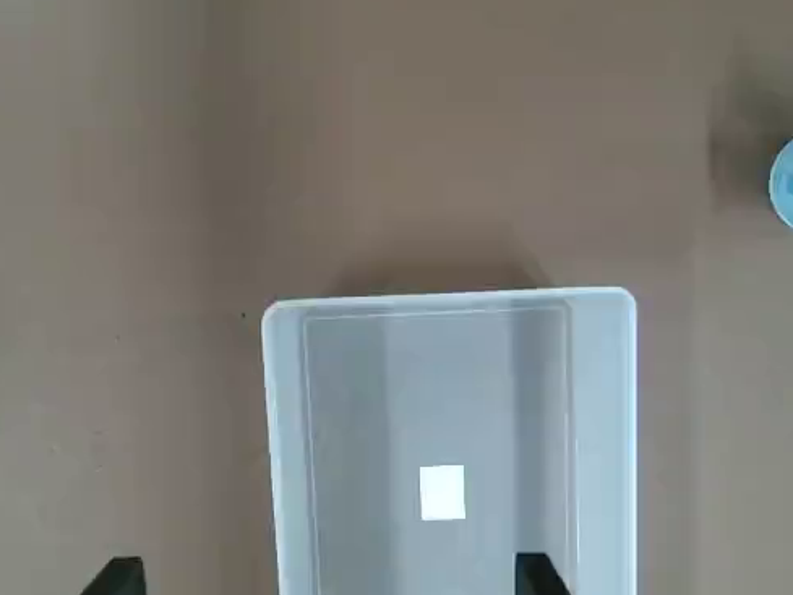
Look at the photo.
From the end effector fingertips to the small white label @ (x=441, y=482) it is 0.366 m.
